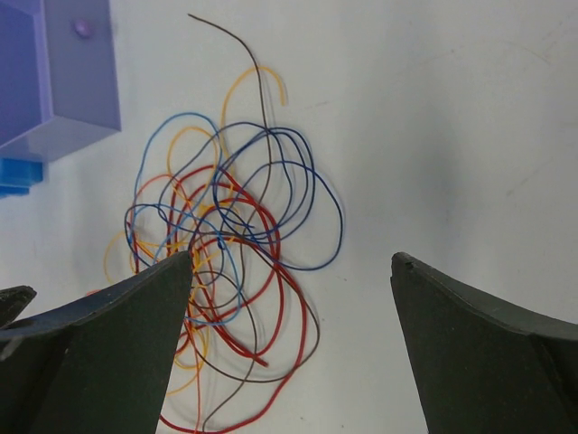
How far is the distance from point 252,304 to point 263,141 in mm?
144

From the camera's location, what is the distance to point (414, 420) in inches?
9.64

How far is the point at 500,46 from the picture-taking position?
0.722 feet

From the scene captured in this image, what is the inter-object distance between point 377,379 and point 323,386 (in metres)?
0.046

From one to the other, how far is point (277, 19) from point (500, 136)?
20.6 cm

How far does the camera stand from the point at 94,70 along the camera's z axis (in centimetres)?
39.4

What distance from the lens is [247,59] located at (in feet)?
1.045

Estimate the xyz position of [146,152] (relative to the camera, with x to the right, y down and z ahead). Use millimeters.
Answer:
(-161, -74, 386)

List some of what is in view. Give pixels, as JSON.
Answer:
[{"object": "dark brown strand", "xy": [261, 92]}]

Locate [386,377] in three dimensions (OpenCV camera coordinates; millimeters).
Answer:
(68, 115, 255)

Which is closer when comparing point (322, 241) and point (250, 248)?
point (322, 241)

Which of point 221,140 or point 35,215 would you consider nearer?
point 221,140

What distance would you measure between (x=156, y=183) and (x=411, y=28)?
28.1cm

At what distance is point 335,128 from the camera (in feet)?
0.904

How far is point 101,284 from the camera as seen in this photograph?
16.79 inches

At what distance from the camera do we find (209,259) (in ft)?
1.107

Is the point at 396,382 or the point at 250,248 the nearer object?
the point at 396,382

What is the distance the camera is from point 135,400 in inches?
3.80
